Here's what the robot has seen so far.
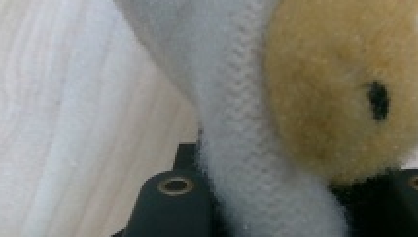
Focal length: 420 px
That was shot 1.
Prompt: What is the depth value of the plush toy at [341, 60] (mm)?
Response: Around 64 millimetres.

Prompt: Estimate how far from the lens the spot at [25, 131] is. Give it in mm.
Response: Roughly 193 millimetres from the viewpoint.

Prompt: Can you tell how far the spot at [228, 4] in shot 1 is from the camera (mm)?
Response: 70 millimetres from the camera.

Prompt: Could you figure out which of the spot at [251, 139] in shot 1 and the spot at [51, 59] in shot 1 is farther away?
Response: Looks like the spot at [51, 59] in shot 1.

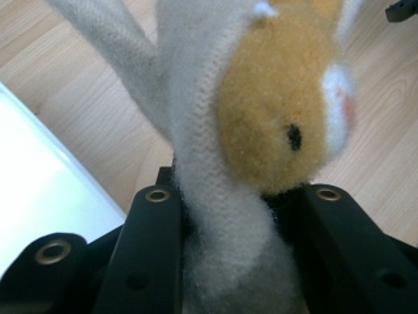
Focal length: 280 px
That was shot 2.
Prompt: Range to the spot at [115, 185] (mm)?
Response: 256 millimetres, roughly.

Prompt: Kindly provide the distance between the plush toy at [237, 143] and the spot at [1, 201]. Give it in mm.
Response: 254 millimetres

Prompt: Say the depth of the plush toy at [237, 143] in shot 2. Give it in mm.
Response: I'd say 70 millimetres.

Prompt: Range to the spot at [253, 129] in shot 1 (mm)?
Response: 70 millimetres, roughly.

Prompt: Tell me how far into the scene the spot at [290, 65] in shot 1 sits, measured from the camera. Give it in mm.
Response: That's 66 millimetres.

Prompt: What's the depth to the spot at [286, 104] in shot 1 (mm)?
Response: 68 millimetres or so.

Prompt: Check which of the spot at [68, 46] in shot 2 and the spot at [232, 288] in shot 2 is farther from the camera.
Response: the spot at [68, 46] in shot 2

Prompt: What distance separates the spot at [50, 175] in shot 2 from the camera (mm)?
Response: Roughly 250 millimetres from the viewpoint.

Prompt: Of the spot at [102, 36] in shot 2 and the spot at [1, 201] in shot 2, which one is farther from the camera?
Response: The spot at [1, 201] in shot 2 lies farther out.

